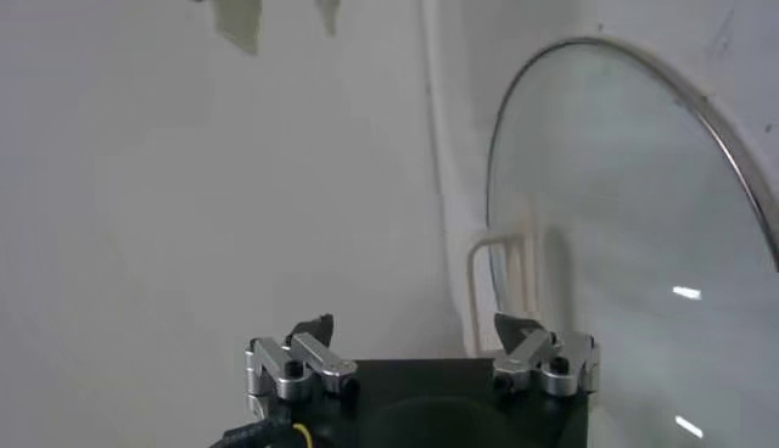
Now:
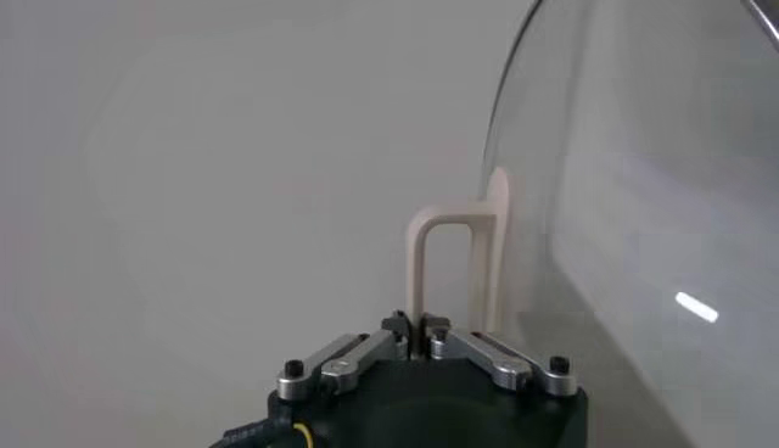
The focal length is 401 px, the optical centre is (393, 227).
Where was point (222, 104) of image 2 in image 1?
[140, 218]
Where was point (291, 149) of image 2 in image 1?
[208, 246]
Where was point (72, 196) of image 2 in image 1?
[6, 322]
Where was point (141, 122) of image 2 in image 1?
[69, 245]
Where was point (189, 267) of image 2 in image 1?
[128, 369]
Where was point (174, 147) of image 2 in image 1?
[102, 262]
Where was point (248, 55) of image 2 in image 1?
[158, 175]
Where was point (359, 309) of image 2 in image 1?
hidden
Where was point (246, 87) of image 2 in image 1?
[160, 201]
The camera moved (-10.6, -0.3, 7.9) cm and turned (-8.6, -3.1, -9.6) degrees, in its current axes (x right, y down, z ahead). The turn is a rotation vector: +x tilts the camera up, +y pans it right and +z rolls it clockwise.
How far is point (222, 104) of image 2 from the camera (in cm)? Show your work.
Match in image 1: (140, 218)
Lens distortion: small
Corrected for the turn = (140, 218) rotated by (8.6, 3.1, 9.6) degrees = (174, 118)
Parallax in x = 174 - 222 = -48 px
Pixels from centre = 174 - 393 = -219 px
Depth = (focal length · move right - pixels from centre · move ahead) / parallax = (401 · (-10.6) - (-219) · 7.9) / (-48) = (-4250.6 - (-1730.1)) / (-48) = -2520.5 / (-48) = 52.5 cm
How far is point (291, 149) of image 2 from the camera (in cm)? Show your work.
Match in image 1: (208, 246)
Lens distortion: small
Corrected for the turn = (208, 246) rotated by (8.6, 3.1, 9.6) degrees = (236, 157)
Parallax in x = 236 - 291 = -55 px
Pixels from centre = 236 - 393 = -157 px
Depth = (focal length · move right - pixels from centre · move ahead) / parallax = (401 · (-10.6) - (-157) · 7.9) / (-55) = (-4250.6 - (-1240.3)) / (-55) = -3010.3 / (-55) = 54.7 cm
